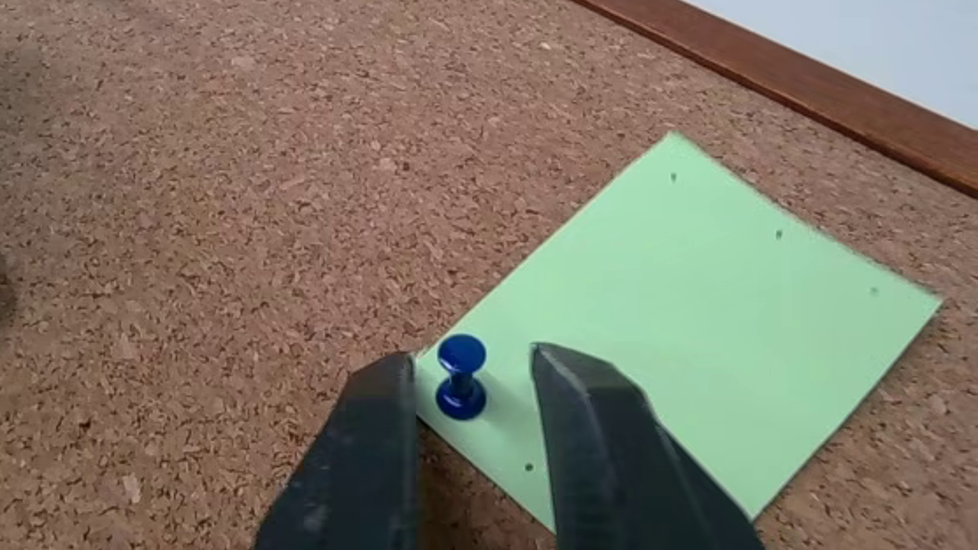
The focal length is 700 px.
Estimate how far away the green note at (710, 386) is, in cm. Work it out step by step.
Physical size: about 5.4 cm
Edges: (546, 240), (802, 467)
Apparent size = sqrt((802 - 546)^2 + (467 - 240)^2) = 342 px
Distance from the camera = focal length * physical size / apparent size = 700 * 5.4 / 342 = 11.1 cm
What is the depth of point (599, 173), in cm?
13.7
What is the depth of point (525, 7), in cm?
18.0
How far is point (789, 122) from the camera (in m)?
0.147
